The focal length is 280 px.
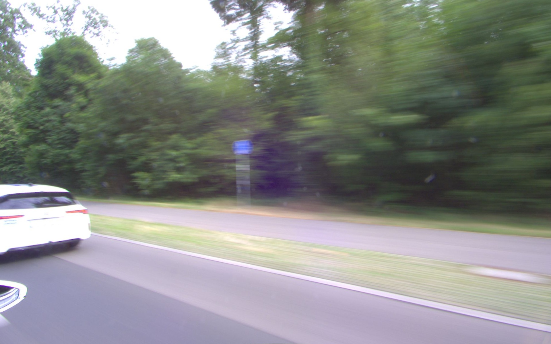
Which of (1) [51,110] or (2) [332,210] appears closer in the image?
(2) [332,210]

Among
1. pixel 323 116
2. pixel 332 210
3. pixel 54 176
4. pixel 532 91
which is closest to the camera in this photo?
pixel 532 91

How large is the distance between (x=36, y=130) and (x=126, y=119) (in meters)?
7.93

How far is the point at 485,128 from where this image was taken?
26.6 ft

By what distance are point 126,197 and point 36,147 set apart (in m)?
9.87

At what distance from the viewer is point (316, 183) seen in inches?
506

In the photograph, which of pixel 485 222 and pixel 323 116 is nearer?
pixel 485 222

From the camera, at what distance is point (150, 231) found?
322 inches

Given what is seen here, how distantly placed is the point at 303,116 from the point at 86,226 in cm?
954

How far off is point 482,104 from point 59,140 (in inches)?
1070

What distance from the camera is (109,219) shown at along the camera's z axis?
415 inches

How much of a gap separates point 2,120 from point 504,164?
43599 millimetres

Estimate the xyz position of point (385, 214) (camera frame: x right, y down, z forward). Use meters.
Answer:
(4.19, 1.39, 10.76)

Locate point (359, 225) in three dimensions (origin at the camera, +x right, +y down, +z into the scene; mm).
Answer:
(2573, 1436, 8667)

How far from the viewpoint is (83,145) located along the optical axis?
2098 cm

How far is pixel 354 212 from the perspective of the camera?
37.0ft

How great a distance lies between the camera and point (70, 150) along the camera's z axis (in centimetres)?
2254

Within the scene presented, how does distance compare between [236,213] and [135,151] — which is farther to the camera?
[135,151]

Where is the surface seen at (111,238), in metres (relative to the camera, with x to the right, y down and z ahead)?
(-4.46, 1.59, 7.66)

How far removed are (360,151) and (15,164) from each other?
39.3 meters

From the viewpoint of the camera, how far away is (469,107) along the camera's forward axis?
8.83 metres

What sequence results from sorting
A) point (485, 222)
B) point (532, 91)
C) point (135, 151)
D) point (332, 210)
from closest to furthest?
point (532, 91) → point (485, 222) → point (332, 210) → point (135, 151)

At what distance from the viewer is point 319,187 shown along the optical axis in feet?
42.2
